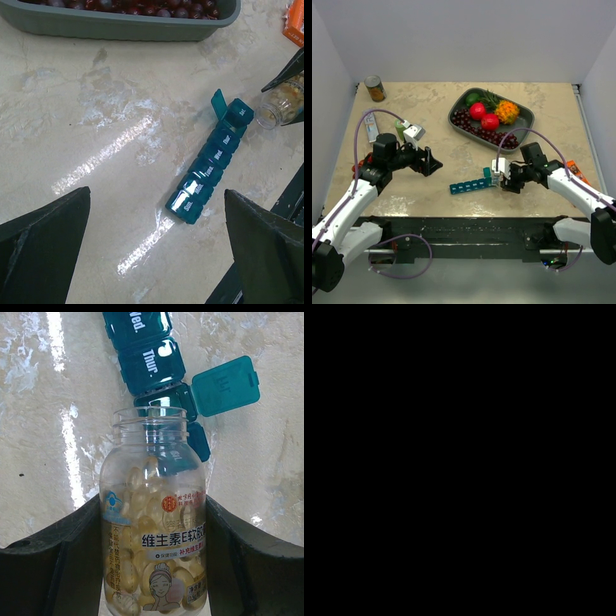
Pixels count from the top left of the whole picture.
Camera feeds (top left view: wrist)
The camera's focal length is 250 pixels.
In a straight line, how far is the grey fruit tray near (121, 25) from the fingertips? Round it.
Around 25 centimetres.
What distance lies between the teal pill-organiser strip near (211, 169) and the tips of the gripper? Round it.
Around 19 centimetres.
